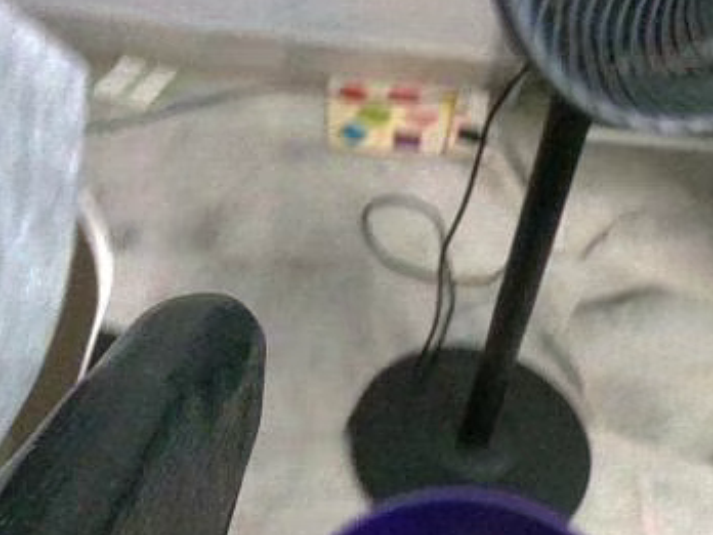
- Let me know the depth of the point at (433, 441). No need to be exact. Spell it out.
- nine hundred fifty-five millimetres
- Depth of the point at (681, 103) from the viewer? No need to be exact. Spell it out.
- five hundred fifteen millimetres
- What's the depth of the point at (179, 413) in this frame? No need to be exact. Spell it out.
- seventy-six millimetres
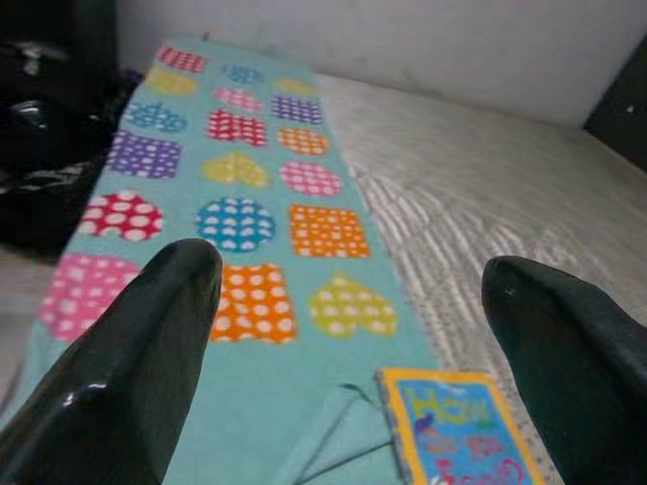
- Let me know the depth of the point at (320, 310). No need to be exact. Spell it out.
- five hundred fifty-eight millimetres
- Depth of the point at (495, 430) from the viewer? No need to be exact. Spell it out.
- four hundred seventy-seven millimetres
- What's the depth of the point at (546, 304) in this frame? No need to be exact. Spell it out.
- seventy-seven millimetres
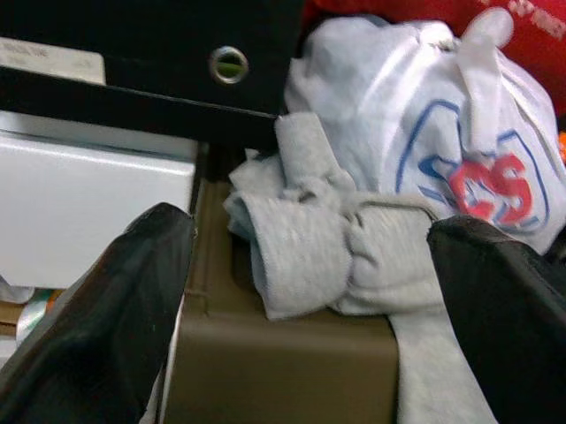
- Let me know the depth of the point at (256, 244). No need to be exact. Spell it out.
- two hundred nine millimetres
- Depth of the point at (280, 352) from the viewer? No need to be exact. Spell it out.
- two hundred four millimetres
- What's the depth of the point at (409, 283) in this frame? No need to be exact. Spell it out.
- two hundred one millimetres
